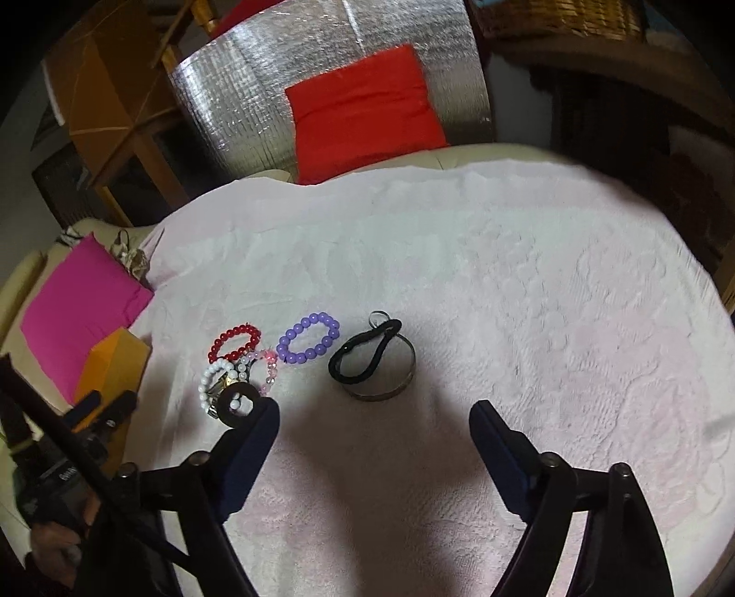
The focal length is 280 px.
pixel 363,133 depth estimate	0.597 m
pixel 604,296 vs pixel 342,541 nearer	pixel 342,541
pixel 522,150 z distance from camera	0.445 m
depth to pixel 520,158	0.402 m
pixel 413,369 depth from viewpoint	0.205 m
